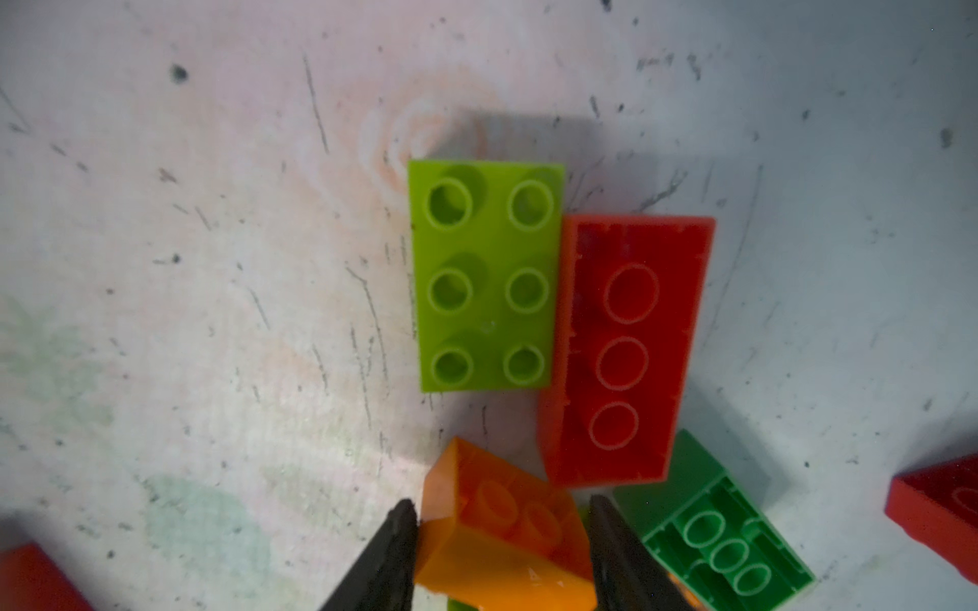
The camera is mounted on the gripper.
Would a leftward swipe starting at the lime six-stud brick at (487, 276), as seen by the camera, head toward the green upturned brick at (714, 528)?
No.
If this photo were printed on clear film and viewed from the back, would the green upturned brick at (714, 528) be on the left or right of the tilted orange studded plastic brick at (492, 540)?
Left.
